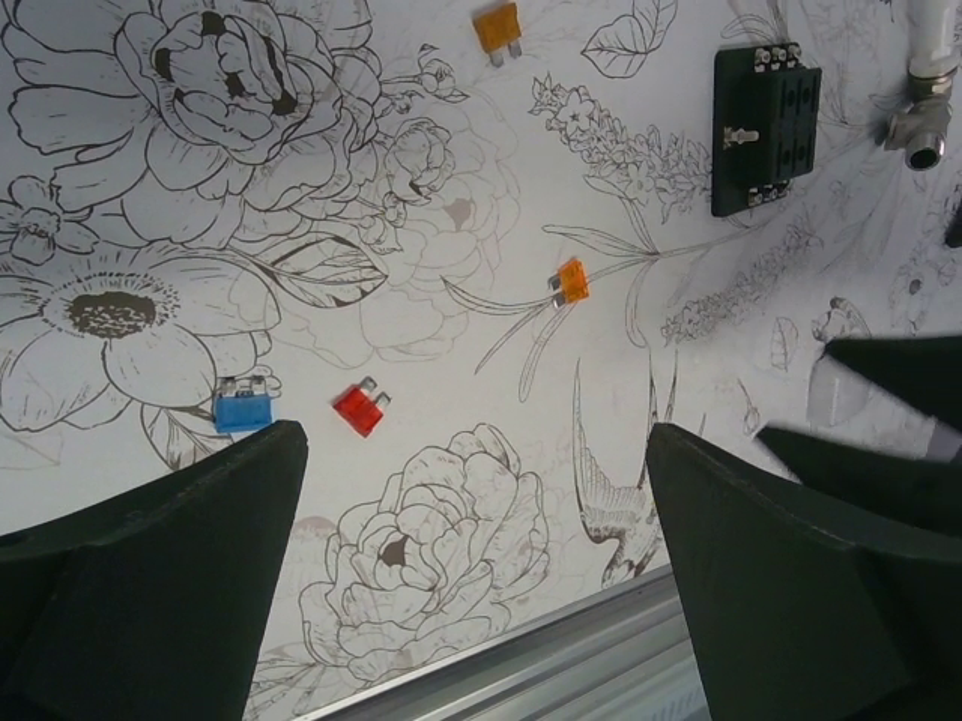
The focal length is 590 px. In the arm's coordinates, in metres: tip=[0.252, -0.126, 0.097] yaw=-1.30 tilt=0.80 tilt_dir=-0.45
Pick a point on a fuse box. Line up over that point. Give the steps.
Fuse box: at (767, 128)
Going straight down, the gripper lands at: (325, 348)
Gap right in the picture ≈ 0.242 m
Gap up in the picture ≈ 0.087 m
Picture right, in the arm's axes = (cos(yaw), sin(yaw)) = (cos(-1.30), sin(-1.30)) = (0.267, -0.964)
Picture up, in the arm's axes = (-sin(yaw), cos(yaw)) = (0.964, 0.267)
Move = gap right × picture right + gap up × picture up = 0.242 × (0.267, -0.964) + 0.087 × (0.964, 0.267) = (0.148, -0.210) m
New position = tip + move = (0.252, -0.126) + (0.148, -0.210) = (0.400, -0.336) m
Length of the move = √(0.148² + (-0.210)²) = 0.257 m
Lined up before the move (within 0.02 m)? 0.257 ≥ 0.02, so no
